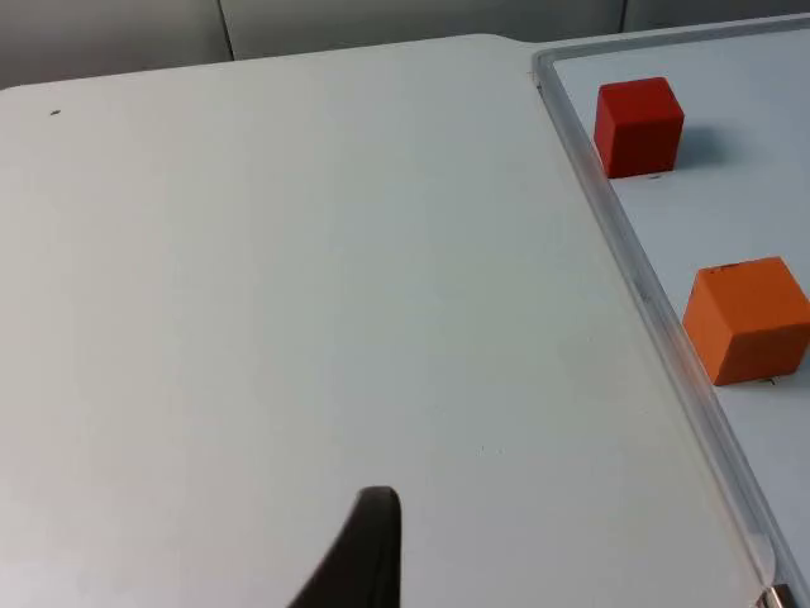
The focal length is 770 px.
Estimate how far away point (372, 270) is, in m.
0.542
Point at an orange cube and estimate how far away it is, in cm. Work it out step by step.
Pixel: (747, 317)
Edge pixels: (738, 264), (757, 378)
Span in pixels = √((757 − 738)² + (378 − 264)²) = 116 px
Physical span ≈ 6.7 cm
Depth = focal length × physical span / span in pixels = 770 × 6.7 / 116 = 44.5 cm
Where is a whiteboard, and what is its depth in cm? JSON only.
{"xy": [732, 203], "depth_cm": 56.0}
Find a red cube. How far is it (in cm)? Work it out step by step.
Pixel: (639, 114)
Edge pixels: (633, 82), (645, 172)
Span in pixels = √((645 − 633)² + (172 − 82)²) = 91 px
Physical span ≈ 6.6 cm
Depth = focal length × physical span / span in pixels = 770 × 6.6 / 91 = 55.8 cm
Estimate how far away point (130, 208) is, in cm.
59.7
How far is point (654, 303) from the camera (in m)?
0.504
